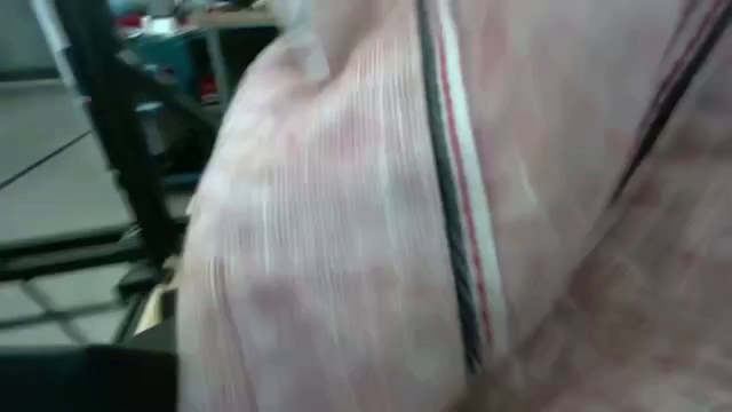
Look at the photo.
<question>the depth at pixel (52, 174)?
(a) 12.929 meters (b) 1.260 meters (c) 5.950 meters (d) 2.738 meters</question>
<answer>(d)</answer>
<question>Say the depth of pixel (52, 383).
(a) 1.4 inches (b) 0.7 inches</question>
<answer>(a)</answer>
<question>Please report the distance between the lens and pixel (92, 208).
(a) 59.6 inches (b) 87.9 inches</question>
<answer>(b)</answer>
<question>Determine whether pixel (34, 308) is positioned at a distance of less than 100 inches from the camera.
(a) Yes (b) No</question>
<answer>(a)</answer>
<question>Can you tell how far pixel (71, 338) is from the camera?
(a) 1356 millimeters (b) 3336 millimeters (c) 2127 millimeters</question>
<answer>(a)</answer>
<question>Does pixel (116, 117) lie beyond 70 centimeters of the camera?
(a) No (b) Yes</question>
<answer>(a)</answer>
